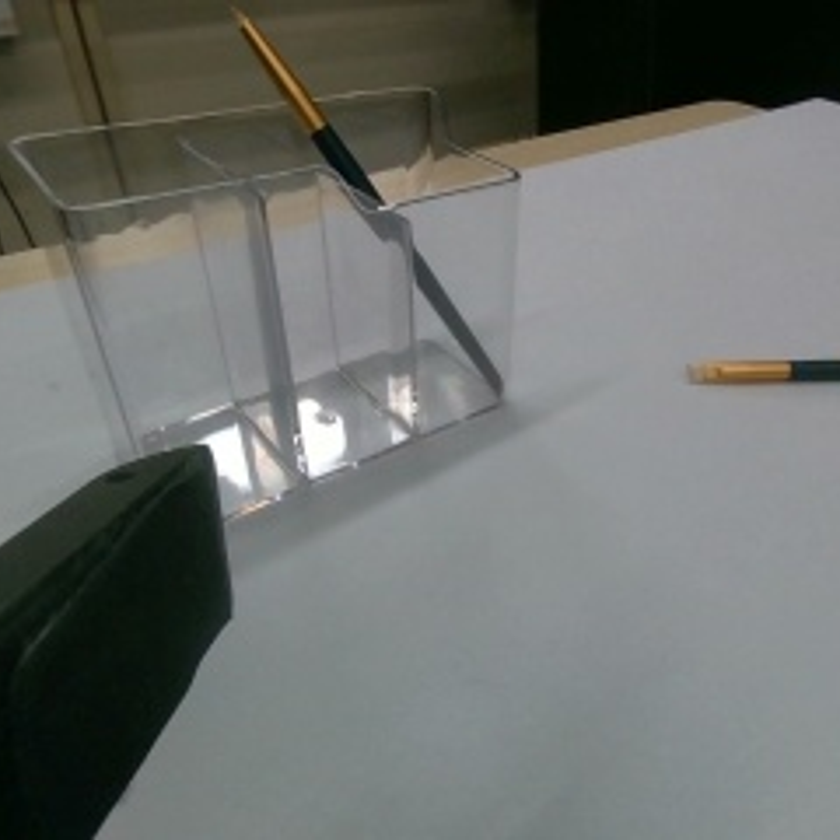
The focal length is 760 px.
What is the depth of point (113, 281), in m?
0.174
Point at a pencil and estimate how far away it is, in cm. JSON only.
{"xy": [743, 372], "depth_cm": 30.2}
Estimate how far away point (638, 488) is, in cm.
25.1
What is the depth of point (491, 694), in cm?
18.7
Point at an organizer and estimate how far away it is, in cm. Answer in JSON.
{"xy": [285, 355], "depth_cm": 21.1}
